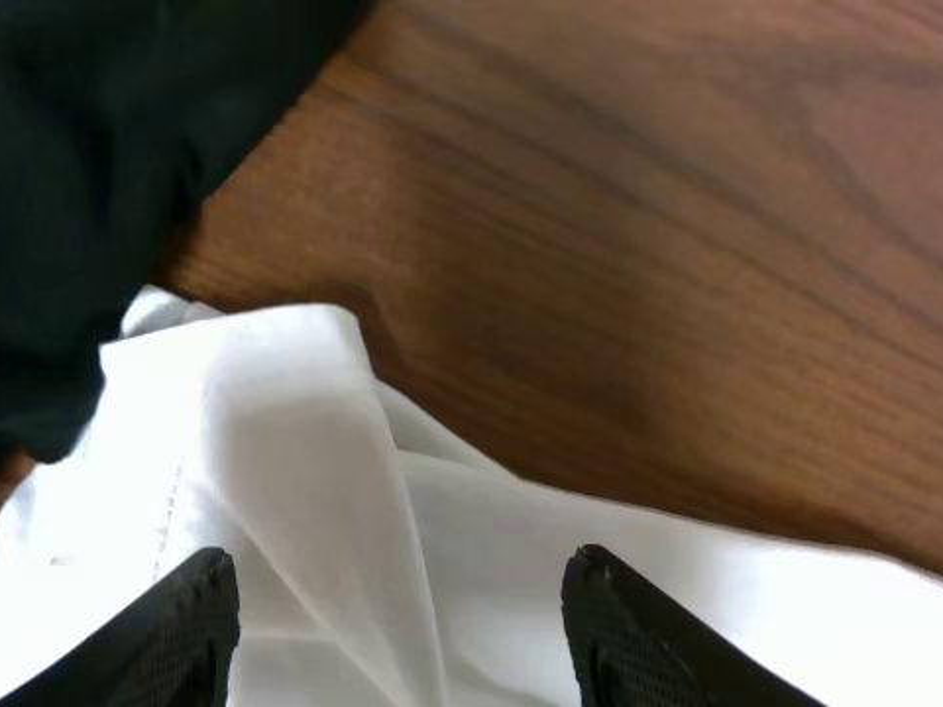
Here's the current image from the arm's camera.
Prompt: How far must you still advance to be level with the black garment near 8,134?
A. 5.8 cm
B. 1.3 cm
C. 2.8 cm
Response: A. 5.8 cm

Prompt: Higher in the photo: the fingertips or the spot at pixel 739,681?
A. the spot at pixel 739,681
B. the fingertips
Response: B. the fingertips

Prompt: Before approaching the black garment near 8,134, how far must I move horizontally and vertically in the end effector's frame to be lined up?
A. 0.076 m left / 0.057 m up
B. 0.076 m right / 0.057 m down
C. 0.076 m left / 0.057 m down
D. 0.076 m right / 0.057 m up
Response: A. 0.076 m left / 0.057 m up

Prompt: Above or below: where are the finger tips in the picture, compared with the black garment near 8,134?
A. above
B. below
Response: B. below

